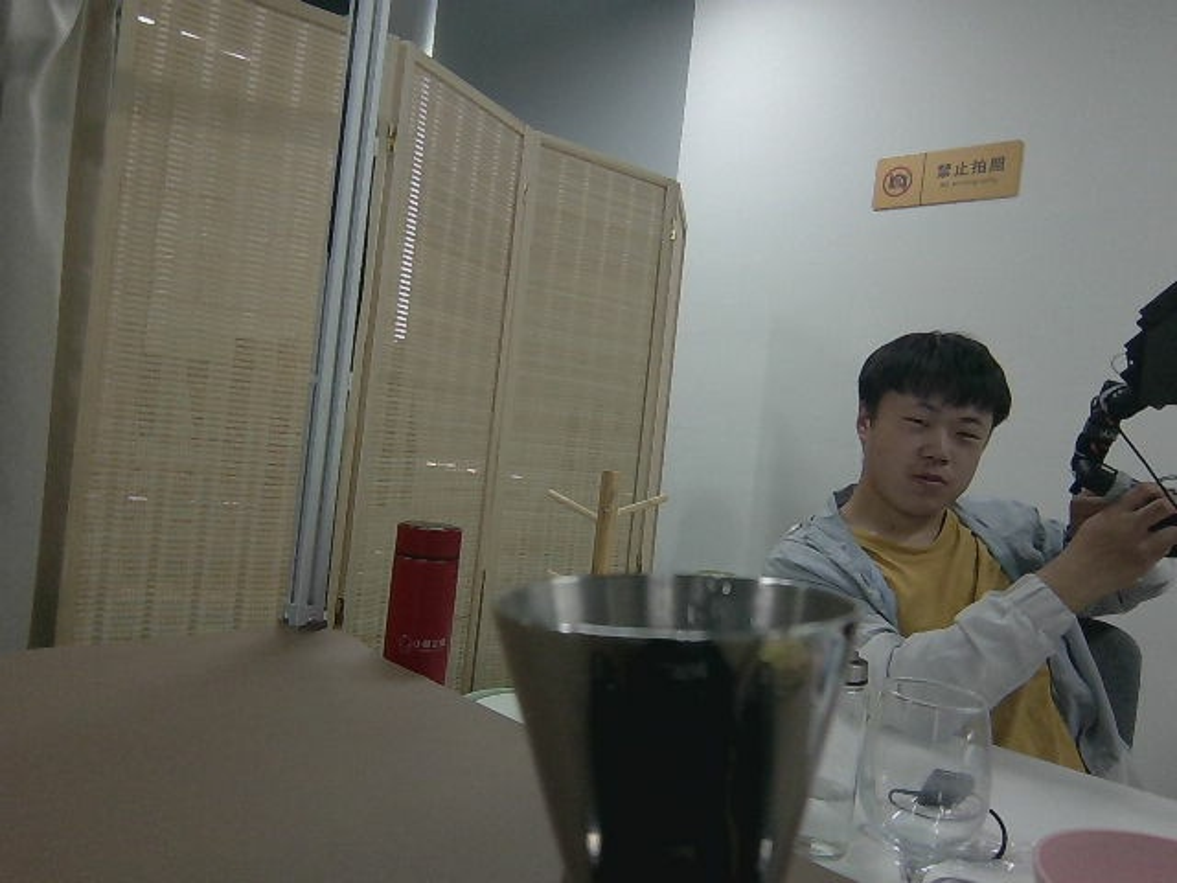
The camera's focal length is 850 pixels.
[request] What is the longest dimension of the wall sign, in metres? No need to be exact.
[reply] 0.4 metres.
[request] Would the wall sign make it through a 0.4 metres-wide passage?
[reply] Yes.
